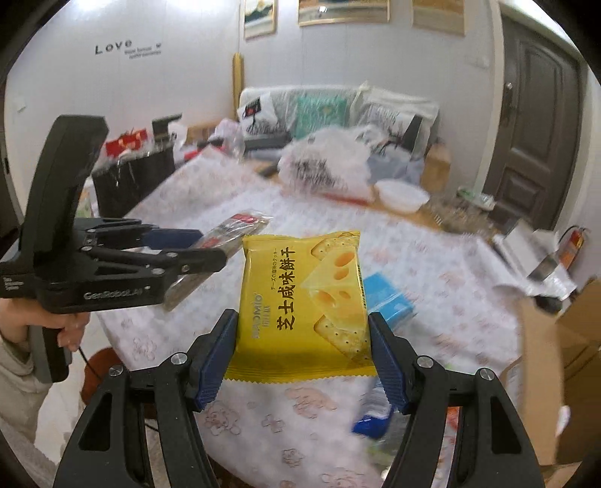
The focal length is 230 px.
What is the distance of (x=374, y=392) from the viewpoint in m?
0.20

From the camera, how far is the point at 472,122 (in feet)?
3.50

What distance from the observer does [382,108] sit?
4.156 ft

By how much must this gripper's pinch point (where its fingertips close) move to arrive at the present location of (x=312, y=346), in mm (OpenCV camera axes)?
(5, 6, -27)

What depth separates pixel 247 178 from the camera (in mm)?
581

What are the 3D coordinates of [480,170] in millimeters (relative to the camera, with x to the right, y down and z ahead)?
(1335, -628, 1222)

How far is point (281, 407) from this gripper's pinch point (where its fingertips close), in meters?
0.12

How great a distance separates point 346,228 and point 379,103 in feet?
4.53

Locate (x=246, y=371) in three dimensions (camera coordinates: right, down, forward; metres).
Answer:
(-0.026, 0.058, 0.103)

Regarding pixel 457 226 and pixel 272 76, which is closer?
pixel 457 226

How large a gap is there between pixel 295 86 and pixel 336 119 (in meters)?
0.57

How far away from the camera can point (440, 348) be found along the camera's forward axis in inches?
9.13

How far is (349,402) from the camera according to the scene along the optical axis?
7.52 inches

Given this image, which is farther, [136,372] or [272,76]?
[272,76]

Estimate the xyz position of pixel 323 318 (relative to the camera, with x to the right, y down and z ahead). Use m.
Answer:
(0.012, 0.031, 0.111)

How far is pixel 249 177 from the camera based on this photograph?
0.58m

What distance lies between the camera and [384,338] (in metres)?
0.09

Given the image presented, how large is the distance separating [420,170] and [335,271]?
1.31 metres

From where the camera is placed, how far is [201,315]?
269 millimetres

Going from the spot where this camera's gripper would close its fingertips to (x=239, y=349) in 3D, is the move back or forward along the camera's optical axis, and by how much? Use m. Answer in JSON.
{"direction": "back", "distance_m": 0.027}

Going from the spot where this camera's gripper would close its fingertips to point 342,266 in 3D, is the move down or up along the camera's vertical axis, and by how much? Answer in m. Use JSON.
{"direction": "up", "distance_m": 0.030}

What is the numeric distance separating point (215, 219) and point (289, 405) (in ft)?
1.27

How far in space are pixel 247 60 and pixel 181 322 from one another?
8.128 ft

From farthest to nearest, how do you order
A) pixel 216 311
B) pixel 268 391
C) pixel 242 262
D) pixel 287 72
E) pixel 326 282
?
pixel 287 72 → pixel 242 262 → pixel 216 311 → pixel 268 391 → pixel 326 282

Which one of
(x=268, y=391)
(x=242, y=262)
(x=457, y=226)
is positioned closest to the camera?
(x=268, y=391)

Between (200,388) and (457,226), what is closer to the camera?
(200,388)

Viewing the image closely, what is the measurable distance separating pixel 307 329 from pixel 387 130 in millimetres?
1567
